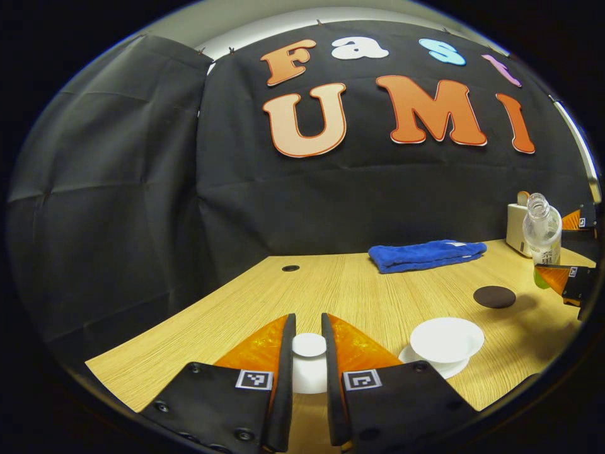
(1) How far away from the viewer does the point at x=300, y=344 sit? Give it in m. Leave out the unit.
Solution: 0.105
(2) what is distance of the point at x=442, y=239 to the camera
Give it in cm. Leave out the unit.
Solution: 58.9
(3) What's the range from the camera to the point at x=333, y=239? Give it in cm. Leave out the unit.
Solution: 73.7
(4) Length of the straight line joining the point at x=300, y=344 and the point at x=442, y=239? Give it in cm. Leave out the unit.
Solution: 69.3
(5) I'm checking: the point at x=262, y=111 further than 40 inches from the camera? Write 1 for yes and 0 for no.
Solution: 0
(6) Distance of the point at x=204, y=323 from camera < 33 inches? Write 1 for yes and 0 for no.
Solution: 1
